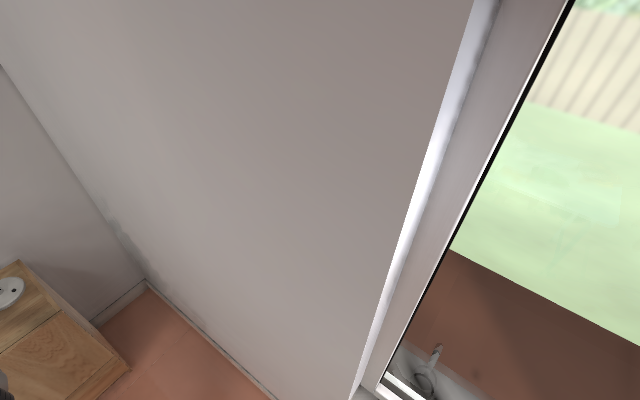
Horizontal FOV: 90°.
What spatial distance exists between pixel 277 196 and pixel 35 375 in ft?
5.416

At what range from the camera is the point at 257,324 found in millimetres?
1129

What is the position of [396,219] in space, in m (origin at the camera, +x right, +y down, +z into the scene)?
(0.096, 0.025, 0.407)

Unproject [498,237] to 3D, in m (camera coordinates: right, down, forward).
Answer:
(1.340, 0.282, 2.426)

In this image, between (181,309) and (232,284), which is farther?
(181,309)

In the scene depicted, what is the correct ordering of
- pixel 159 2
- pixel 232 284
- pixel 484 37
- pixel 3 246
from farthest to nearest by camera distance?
pixel 3 246 → pixel 232 284 → pixel 159 2 → pixel 484 37

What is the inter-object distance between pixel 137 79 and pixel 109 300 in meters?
2.044

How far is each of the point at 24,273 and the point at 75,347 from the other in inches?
16.60

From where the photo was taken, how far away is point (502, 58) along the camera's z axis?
0.313 meters

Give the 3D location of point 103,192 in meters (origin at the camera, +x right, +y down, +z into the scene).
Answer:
(-0.967, -0.034, 1.444)

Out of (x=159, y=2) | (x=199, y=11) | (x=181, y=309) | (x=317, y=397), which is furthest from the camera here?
(x=181, y=309)

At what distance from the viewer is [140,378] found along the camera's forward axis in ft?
6.350

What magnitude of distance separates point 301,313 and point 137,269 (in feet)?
6.107

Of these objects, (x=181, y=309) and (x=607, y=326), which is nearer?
(x=181, y=309)

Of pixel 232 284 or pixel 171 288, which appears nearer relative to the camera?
pixel 232 284

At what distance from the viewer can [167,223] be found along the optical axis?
1.085 m

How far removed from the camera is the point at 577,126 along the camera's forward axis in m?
1.730

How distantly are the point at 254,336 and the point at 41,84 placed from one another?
1.134 m

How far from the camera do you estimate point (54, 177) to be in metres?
1.546

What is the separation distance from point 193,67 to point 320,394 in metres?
1.135

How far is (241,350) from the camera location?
1618 millimetres

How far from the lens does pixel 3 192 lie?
4.621 ft

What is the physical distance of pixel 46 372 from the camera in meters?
1.454
